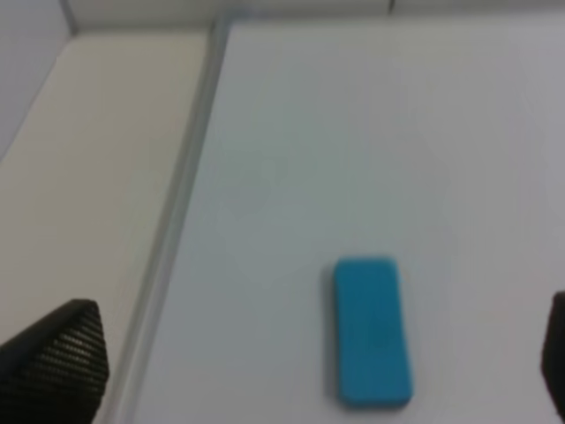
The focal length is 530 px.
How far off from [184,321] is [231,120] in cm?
25.2

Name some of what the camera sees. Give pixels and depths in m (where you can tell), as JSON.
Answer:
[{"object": "table", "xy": [87, 177], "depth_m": 0.575}, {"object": "eraser", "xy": [373, 343]}]

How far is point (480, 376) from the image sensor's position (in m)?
0.407

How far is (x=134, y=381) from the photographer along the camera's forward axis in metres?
0.426

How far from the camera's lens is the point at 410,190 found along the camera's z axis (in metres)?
0.527

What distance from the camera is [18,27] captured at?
2.134 ft

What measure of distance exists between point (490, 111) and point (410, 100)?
86 millimetres

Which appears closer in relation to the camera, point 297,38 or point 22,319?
point 22,319

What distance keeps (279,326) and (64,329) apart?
0.345m

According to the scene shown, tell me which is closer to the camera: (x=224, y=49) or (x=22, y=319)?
(x=22, y=319)

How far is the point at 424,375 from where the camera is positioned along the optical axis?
409 mm

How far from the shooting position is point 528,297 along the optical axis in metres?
0.447

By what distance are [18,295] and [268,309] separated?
0.225m

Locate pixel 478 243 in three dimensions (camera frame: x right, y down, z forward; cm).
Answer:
(17.1, 2.5, 48.3)

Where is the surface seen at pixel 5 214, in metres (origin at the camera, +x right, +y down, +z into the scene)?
(-0.285, -0.001, 0.546)

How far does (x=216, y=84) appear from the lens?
0.655 metres

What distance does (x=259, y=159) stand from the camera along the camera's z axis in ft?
1.863

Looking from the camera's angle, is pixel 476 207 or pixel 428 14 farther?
pixel 428 14
